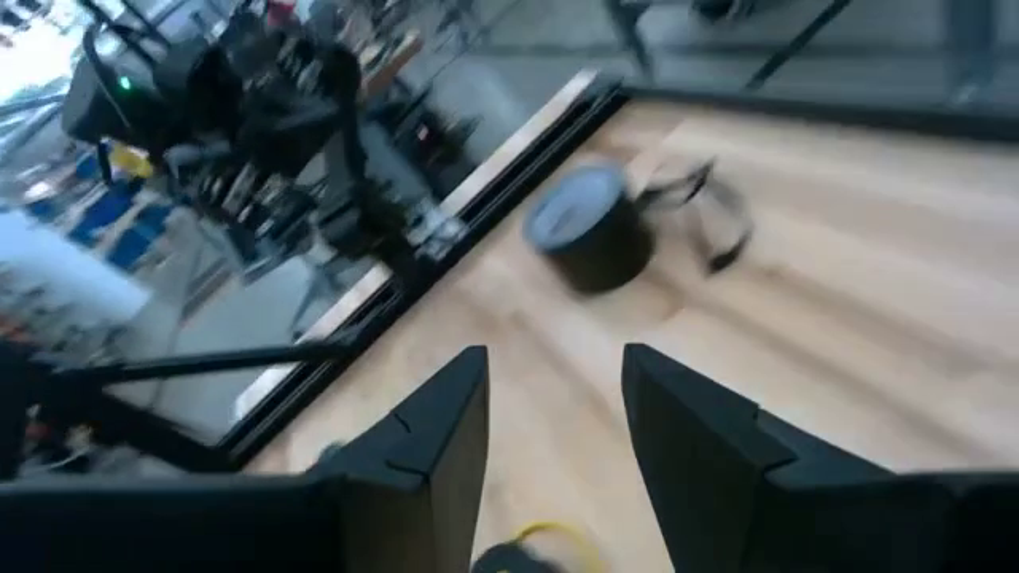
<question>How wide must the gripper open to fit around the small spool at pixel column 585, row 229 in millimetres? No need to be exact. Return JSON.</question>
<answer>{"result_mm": 118}</answer>
